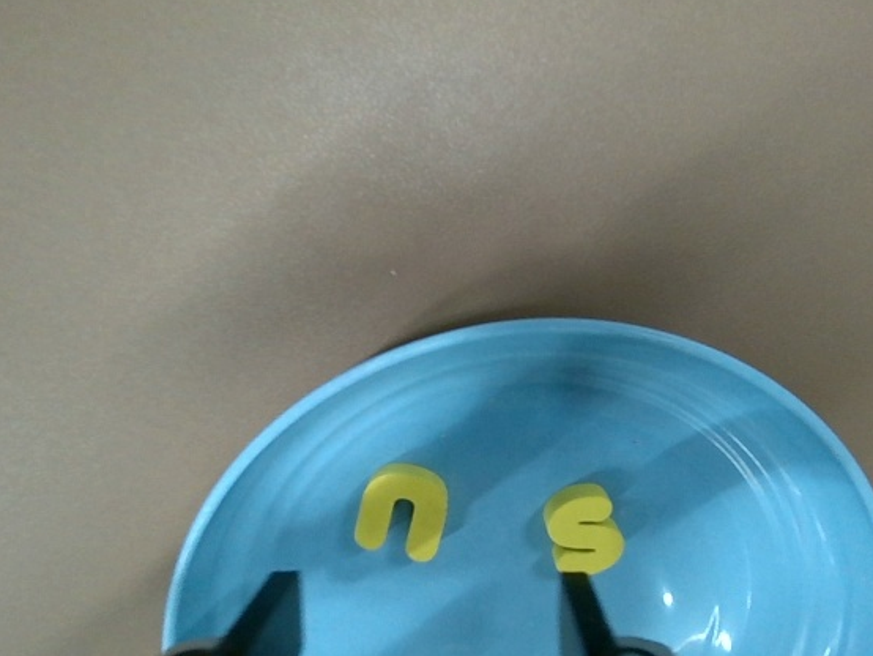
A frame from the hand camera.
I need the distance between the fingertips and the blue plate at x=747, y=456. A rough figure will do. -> 93 millimetres
